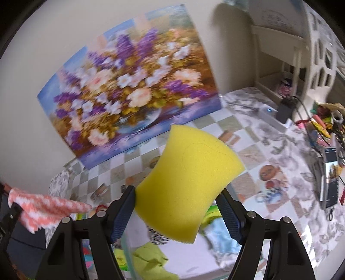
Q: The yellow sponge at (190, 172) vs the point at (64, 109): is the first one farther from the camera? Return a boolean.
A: False
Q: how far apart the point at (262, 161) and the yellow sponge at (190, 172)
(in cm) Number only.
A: 29.3
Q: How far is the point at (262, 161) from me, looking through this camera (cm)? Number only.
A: 29.4
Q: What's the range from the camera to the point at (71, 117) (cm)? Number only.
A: 35.2
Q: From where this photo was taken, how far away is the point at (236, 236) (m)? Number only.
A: 0.065
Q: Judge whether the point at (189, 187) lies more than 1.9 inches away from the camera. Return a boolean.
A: True
